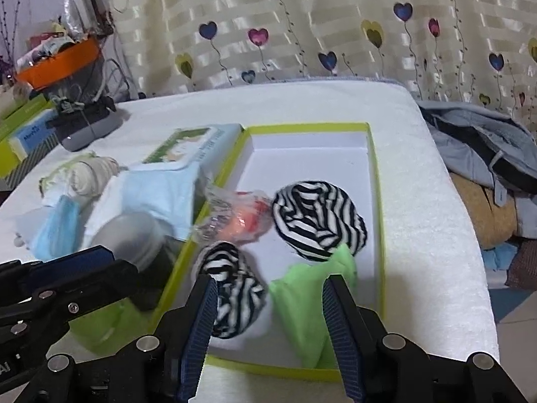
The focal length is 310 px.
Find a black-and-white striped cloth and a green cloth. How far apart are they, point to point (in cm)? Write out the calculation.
Black-and-white striped cloth: pixel (318, 217), depth ≈ 24.6 cm
Green cloth: pixel (298, 292), depth ≈ 21.5 cm
Difference in the image plane ≈ 5.6 cm
Depth difference = 24.6 − 21.5 = 3.1 cm
Total distance = √(difference in the image plane² + depth difference²) = √(5.6² + 3.1²) = 6.4 cm
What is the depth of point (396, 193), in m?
0.29
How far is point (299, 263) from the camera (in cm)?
24.1
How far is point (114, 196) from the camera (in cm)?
35.4
